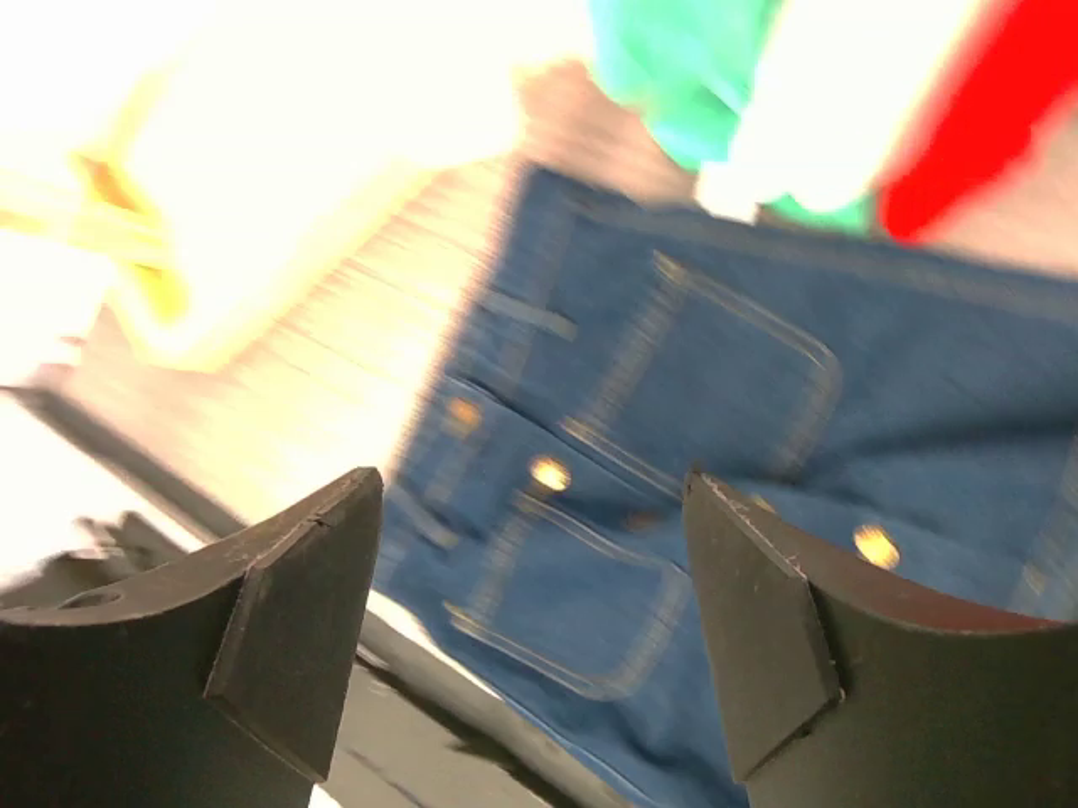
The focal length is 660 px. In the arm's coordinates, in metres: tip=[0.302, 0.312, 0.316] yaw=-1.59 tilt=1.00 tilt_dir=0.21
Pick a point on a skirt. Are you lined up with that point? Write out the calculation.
Skirt: at (672, 440)
Spot straight below the gripper: (685, 467)
Offset right in the picture ≈ -0.007 m
Offset up in the picture ≈ 0.018 m
Picture right, in the arm's axes = (cos(yaw), sin(yaw)) = (cos(-1.59), sin(-1.59)) = (-0.019, -1.000)
Picture up, in the arm's axes = (-sin(yaw), cos(yaw)) = (1.000, -0.019)
Move = offset right × picture right + offset up × picture up = -0.007 × (-0.019, -1.000) + 0.018 × (1.000, -0.019) = (0.018, 0.007) m
New position = tip + move = (0.302, 0.312) + (0.018, 0.007) = (0.320, 0.319) m
Distance to move = √(0.018² + 0.007²) = 0.019 m
Lined up (within 0.02 m)? 0.019 < 0.02, so yes
